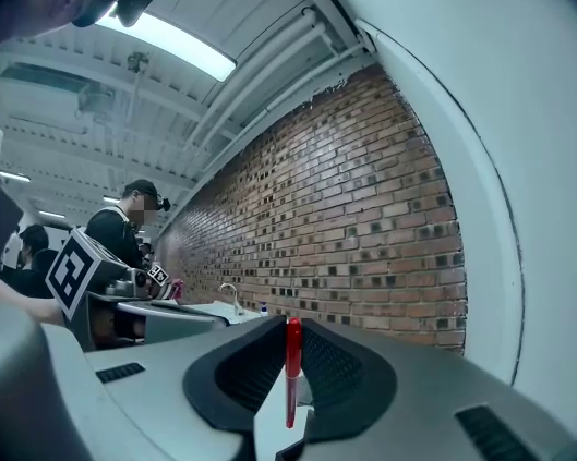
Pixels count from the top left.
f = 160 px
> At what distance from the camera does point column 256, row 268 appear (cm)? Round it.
Estimated at 118 centimeters.
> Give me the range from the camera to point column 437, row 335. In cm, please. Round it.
Approximately 42 centimeters.
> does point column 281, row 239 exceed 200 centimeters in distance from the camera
No.
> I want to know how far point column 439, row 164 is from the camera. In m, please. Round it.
The camera is 0.52 meters from point column 439, row 164.
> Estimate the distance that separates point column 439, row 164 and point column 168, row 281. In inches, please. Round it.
My estimate is 53 inches.
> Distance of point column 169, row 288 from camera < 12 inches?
No.
